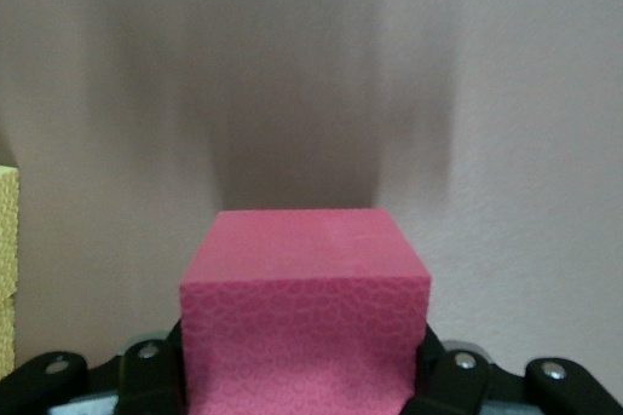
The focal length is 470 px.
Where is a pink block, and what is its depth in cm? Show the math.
Location: (304, 300)
Opposite edges: (182, 321), (425, 321)
Apparent size = 425 - 182 = 243 px
True size ≈ 5.7 cm
Depth = focal length × true size / apparent size = 470 × 5.7 / 243 = 11.0 cm
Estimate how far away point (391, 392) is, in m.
0.116
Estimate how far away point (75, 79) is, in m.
0.195
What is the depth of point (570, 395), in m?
0.098
